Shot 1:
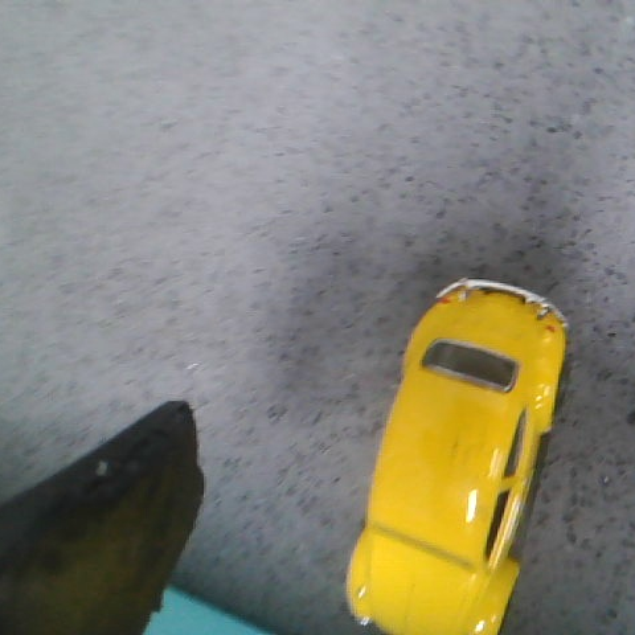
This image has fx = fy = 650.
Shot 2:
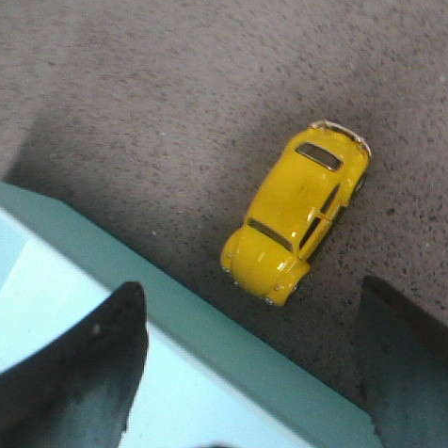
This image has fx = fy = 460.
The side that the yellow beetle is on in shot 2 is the right.
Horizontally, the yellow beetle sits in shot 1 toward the right.
